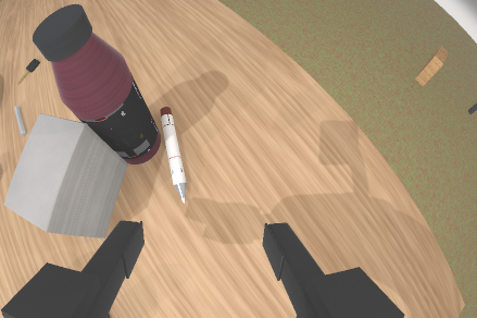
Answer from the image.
From the fingertips, how far forward (along the gripper axis) is the driver bit?
A: 4.5 inches
B: 2.2 inches
C: 18.7 inches
D: 9.1 inches
A
Across and up/down, how far is the bottle from where the TCP is pointing?
A: 2.2 inches to the right, 3.3 inches down
B: 2.2 inches to the left, 3.3 inches down
C: 2.2 inches to the right, 3.3 inches up
D: 2.2 inches to the left, 3.3 inches up
D
Vertical misalignment, gripper frame, to the driver bit: how much and which way?
A: 2.6 inches up
B: 2.6 inches down
A
Looking at the image, does the key sit to the right of the end effector?
A: No
B: Yes
A
wrist camera: gripper needs up or down to point at the box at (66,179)?
A: up
B: down
A
Robot self-check: advance 5.2 inches in gripper direction; still short of the marker?
A: Yes
B: No
B
Right or left: which way to slide the gripper toward the marker?
A: left
B: right
A
Quick sanity check: is the surface at (252,47) closer than 14 inches to the end effector tips?
A: Yes
B: No
A
